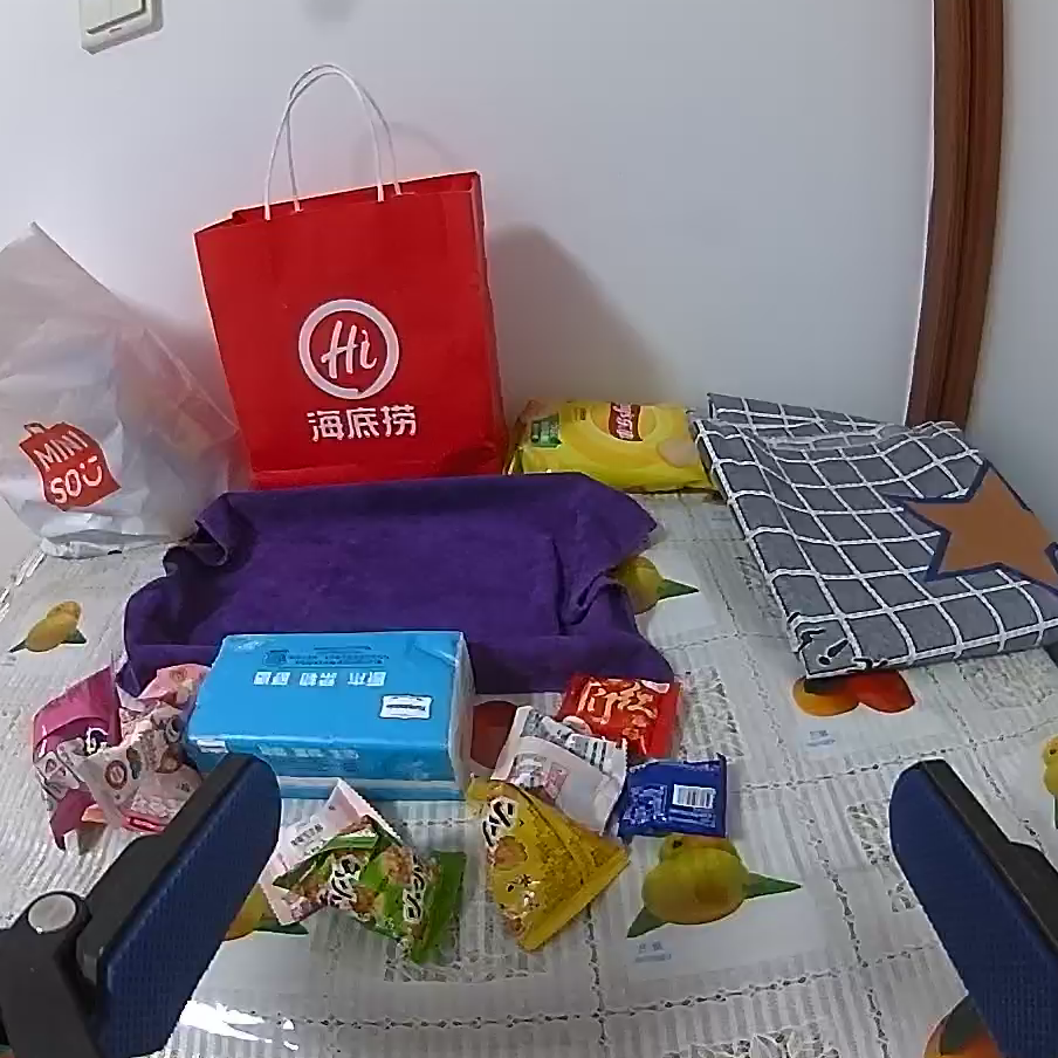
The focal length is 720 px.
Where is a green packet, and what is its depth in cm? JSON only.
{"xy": [366, 872], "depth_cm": 29.0}
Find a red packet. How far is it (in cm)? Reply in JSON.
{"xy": [632, 713], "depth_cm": 39.9}
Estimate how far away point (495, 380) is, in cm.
56.5
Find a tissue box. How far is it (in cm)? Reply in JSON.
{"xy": [366, 708], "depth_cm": 35.5}
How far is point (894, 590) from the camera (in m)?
0.473
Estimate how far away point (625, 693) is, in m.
0.410
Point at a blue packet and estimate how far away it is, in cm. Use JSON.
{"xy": [665, 792], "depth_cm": 35.6}
